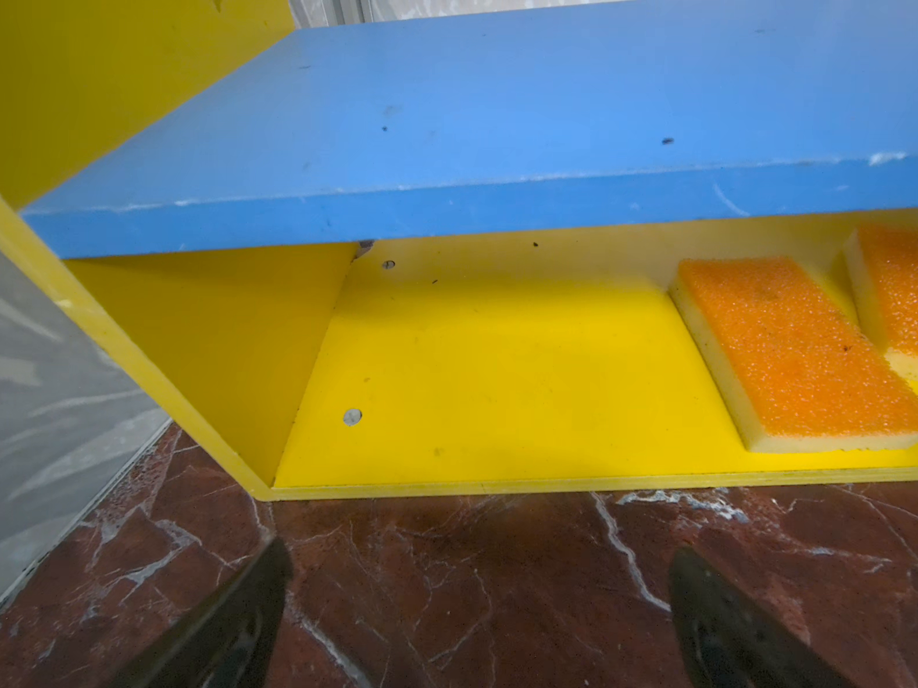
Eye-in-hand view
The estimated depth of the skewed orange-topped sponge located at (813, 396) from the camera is 0.175 m.
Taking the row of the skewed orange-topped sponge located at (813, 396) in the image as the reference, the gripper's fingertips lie below it.
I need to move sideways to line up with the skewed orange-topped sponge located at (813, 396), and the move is 0.153 m right.
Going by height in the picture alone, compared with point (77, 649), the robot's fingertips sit higher.
